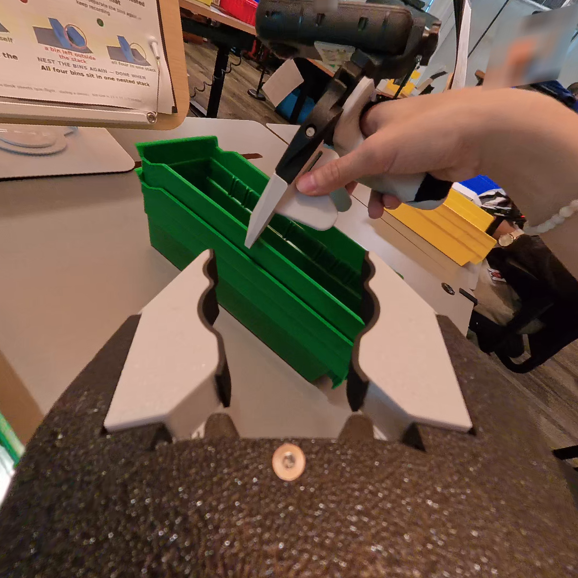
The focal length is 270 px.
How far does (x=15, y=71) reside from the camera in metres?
0.24

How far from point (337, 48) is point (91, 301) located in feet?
1.02

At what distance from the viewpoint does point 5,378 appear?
0.21m

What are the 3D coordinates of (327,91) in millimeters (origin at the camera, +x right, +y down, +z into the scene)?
(27, -134, 174)

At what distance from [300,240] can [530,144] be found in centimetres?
21.0

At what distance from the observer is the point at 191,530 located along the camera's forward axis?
0.144ft

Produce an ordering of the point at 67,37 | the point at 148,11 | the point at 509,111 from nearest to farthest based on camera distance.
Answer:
the point at 509,111
the point at 67,37
the point at 148,11

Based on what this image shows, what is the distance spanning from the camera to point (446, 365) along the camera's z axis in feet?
0.24

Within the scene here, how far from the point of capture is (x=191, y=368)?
73 mm

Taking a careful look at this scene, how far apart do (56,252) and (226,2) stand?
2195 millimetres

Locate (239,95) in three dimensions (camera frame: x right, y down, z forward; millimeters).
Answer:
(-595, -2334, 3114)

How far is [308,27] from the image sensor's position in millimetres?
180

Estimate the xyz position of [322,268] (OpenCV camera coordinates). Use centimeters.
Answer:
(4.2, -2.6, 32.2)

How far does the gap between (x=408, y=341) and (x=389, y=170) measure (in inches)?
5.85

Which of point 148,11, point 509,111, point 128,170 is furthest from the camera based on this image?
point 128,170

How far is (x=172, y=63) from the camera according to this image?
35.0cm

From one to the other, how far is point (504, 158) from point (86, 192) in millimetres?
452

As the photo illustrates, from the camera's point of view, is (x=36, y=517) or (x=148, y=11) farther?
(x=148, y=11)

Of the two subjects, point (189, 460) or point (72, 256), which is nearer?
point (189, 460)

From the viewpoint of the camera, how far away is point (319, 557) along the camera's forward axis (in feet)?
0.14

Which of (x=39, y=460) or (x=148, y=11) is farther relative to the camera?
(x=148, y=11)

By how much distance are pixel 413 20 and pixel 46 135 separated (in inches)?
18.85

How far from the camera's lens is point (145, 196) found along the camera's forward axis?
278 mm
